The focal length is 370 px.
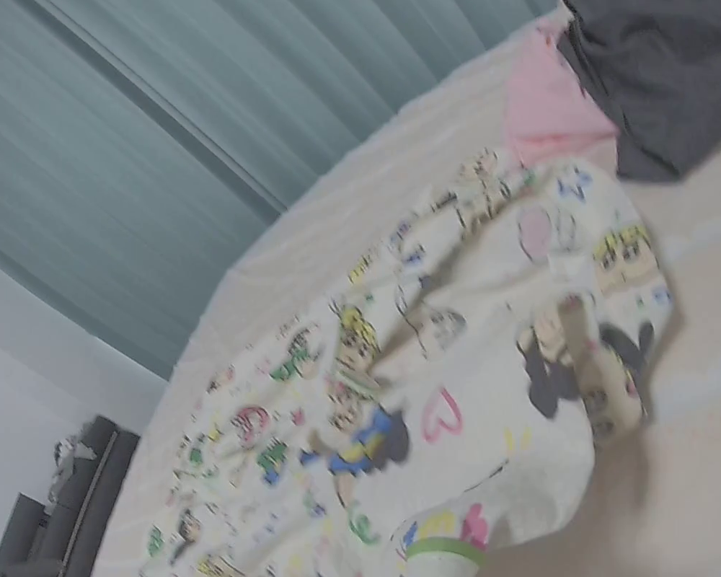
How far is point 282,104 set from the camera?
1431mm

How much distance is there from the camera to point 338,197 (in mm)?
824

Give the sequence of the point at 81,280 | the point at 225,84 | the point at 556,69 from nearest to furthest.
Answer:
the point at 556,69
the point at 225,84
the point at 81,280

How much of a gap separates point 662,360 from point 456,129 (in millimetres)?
514

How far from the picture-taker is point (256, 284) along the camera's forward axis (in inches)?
34.18

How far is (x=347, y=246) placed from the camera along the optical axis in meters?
0.535

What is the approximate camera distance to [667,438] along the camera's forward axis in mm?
103

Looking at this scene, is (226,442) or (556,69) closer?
(556,69)

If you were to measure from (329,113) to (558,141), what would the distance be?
129.8cm

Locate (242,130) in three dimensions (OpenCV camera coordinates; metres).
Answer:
(-0.473, -0.642, 1.495)

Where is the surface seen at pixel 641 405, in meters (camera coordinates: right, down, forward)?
(0.107, 0.039, 0.113)

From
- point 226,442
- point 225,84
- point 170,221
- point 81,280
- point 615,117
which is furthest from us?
point 81,280

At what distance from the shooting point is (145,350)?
227.0 cm

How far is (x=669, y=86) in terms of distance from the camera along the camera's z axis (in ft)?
0.650

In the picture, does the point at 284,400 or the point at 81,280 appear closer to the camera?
the point at 284,400

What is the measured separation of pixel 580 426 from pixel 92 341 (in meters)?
2.808

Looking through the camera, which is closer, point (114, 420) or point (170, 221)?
point (170, 221)

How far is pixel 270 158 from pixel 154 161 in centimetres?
52.8

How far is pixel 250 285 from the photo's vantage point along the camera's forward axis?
2.985 feet

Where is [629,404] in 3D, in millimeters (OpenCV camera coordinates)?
(102, 39, 114)

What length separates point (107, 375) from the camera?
2.175 metres

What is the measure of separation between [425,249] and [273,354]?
0.852 ft

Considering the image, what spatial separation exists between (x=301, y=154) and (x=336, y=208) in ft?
2.916
